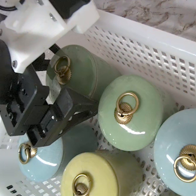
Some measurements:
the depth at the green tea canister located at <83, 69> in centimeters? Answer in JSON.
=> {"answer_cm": 25.1}
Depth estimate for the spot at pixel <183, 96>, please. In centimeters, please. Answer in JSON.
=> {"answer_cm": 25.8}
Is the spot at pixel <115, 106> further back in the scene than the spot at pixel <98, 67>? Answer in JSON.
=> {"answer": false}
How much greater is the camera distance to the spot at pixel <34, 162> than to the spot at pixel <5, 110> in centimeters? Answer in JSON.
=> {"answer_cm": 4.2}
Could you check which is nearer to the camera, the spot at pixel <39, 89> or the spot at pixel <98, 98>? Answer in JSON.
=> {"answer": "spot at pixel <39, 89>"}
